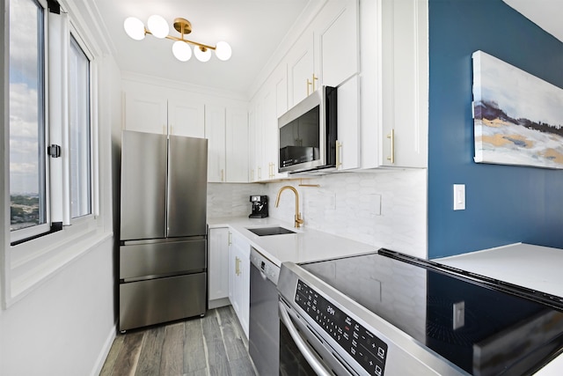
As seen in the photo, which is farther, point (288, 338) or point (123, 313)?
point (123, 313)

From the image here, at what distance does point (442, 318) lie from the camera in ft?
2.26

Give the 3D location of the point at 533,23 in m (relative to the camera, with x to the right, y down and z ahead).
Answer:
(1.70, -1.11, 1.59)

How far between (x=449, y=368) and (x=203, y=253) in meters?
2.19

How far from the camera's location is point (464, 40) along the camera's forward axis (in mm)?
1282

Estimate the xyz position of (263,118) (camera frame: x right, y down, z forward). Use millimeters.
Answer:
(-194, -748, 2543)

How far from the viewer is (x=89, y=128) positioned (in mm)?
1805

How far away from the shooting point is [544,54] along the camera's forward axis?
1.65 metres

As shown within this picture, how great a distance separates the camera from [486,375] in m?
0.45

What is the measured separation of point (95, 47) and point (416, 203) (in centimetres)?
245

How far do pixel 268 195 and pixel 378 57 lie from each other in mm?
2333

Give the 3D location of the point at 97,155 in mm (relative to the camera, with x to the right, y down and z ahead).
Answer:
(-1408, -249, 1805)

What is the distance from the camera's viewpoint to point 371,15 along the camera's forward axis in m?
1.12

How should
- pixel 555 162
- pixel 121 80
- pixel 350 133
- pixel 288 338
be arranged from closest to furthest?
pixel 288 338 → pixel 350 133 → pixel 555 162 → pixel 121 80

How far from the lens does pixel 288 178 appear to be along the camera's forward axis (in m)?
2.28

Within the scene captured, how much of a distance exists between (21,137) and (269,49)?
179cm

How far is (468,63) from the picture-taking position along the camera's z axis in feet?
4.23

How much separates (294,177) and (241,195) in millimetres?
1300

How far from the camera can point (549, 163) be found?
155 centimetres

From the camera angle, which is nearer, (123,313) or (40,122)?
(40,122)

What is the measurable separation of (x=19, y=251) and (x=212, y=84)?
2351 millimetres

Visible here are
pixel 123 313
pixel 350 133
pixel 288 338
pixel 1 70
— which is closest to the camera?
pixel 1 70

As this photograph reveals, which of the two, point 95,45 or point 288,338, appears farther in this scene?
point 95,45
